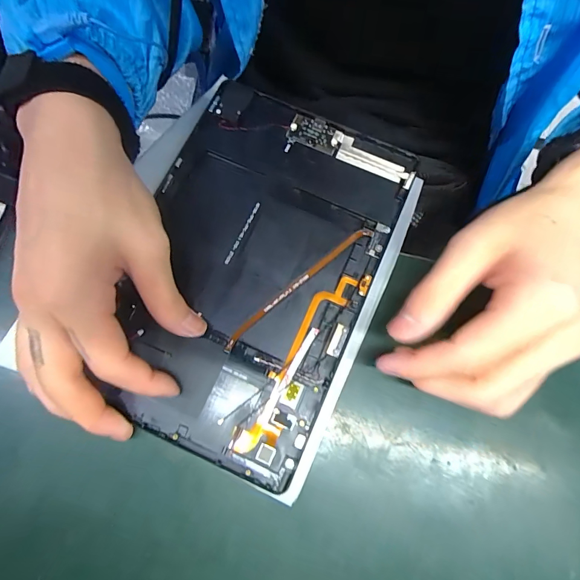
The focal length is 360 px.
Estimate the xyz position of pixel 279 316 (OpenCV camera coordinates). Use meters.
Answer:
(-0.007, 0.017, 0.230)

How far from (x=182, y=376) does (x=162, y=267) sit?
0.068 meters

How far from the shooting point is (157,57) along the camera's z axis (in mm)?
226

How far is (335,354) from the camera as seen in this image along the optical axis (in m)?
0.223

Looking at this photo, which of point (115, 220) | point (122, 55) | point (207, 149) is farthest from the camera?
point (207, 149)

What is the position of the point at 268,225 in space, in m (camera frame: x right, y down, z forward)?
(-0.015, -0.044, 0.245)

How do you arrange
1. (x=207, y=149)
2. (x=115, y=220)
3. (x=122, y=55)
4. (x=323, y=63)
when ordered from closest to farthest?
1. (x=115, y=220)
2. (x=122, y=55)
3. (x=207, y=149)
4. (x=323, y=63)

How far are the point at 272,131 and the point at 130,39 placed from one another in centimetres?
10.0

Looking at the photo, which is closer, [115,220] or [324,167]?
[115,220]

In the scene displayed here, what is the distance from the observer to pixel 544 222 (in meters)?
0.178

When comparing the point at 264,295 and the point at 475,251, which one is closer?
the point at 475,251

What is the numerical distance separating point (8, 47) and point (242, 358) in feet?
0.790

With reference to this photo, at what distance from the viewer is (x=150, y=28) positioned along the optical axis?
218 mm

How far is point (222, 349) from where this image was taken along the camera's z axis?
0.223 meters

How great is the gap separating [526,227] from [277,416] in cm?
16.7

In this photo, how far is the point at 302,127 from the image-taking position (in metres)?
0.261

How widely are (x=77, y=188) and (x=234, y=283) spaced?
10.1 centimetres

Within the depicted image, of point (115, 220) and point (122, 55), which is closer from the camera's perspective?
point (115, 220)

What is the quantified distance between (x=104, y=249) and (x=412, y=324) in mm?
156

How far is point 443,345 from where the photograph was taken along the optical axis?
0.178m

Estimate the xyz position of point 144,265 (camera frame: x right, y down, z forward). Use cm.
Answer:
(-7.6, -1.3, 19.0)

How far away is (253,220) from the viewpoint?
245 mm

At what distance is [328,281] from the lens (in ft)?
0.776
